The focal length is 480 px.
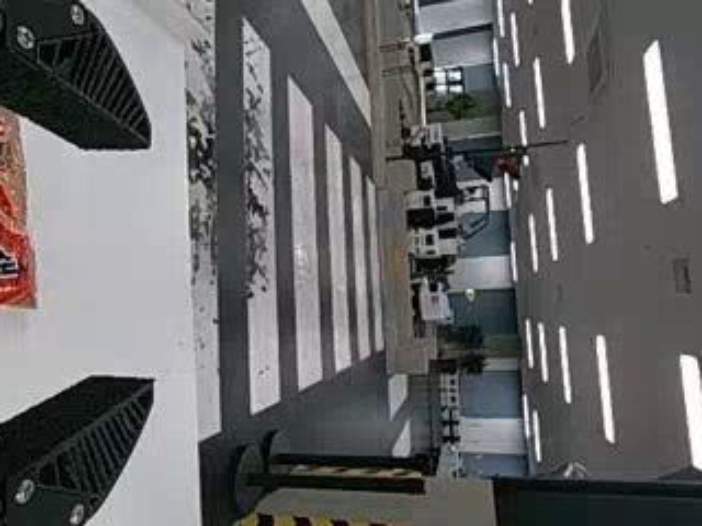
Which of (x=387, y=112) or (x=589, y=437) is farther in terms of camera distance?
(x=387, y=112)

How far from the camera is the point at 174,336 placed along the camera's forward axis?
625 millimetres

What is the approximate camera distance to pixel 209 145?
2.245 meters

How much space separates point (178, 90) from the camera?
676 millimetres

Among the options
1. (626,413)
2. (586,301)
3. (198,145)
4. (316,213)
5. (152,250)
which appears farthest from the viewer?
(586,301)

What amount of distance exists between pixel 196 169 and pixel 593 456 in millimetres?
6749

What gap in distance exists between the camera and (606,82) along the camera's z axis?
5.089 m

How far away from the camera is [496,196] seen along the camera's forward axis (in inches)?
502.25

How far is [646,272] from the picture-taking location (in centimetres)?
440.4

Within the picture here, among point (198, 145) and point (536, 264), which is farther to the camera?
point (536, 264)

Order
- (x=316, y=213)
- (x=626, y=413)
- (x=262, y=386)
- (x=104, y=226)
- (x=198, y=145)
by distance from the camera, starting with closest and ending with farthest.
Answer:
(x=104, y=226)
(x=198, y=145)
(x=262, y=386)
(x=316, y=213)
(x=626, y=413)

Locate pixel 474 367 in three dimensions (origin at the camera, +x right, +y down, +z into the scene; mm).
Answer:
(3340, 2834, 13169)

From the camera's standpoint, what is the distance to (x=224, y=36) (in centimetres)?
248.0

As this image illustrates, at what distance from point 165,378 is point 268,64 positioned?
287.6 cm

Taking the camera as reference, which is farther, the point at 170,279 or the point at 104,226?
the point at 170,279

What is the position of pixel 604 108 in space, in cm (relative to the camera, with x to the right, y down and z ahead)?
(268.8, -165.1, 520.1)

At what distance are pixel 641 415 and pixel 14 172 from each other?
18.197 ft

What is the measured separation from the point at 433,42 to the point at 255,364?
12.521m

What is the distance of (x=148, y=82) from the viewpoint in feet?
1.988

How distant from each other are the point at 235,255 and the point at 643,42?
392.7 cm

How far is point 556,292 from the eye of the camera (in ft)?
28.246

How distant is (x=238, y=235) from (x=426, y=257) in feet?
24.096

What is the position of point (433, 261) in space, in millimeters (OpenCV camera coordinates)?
(1790, -26, 10646)
